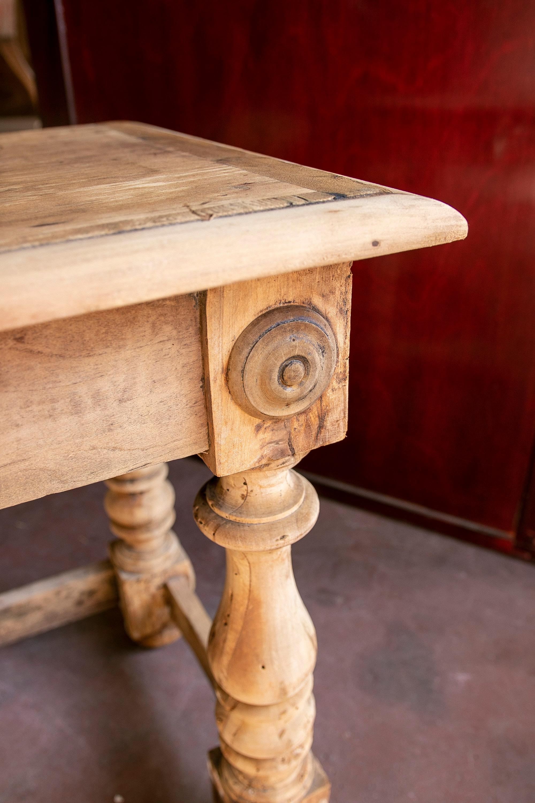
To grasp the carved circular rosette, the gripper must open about 8.0 centimetres.
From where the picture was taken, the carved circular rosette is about 65.2 centimetres away.
